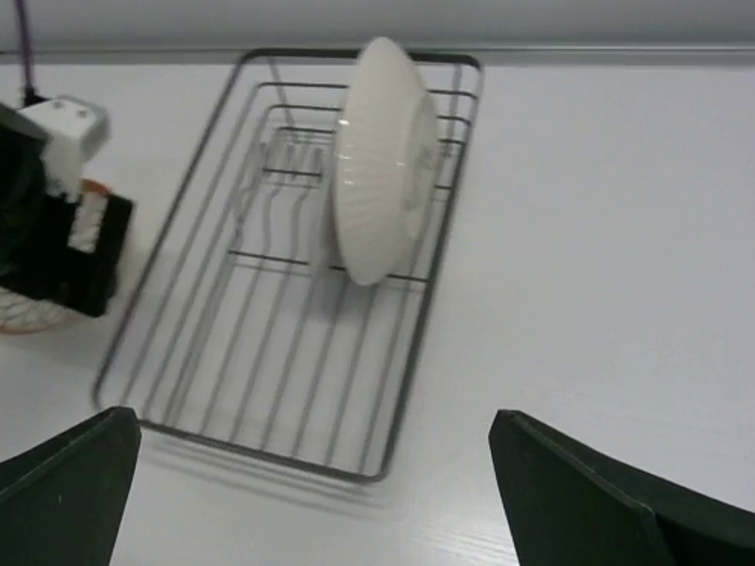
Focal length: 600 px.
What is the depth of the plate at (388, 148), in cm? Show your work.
True size: about 18.1 cm
Edge pixels: (383, 276), (391, 41)
Apparent size = sqrt((391 - 383)^2 + (276 - 41)^2) = 235 px
Distance from the camera = focal length * true size / apparent size = 600 * 18.1 / 235 = 46.2 cm
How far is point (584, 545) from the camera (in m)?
0.097
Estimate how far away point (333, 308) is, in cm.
58.7
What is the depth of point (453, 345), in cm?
54.9
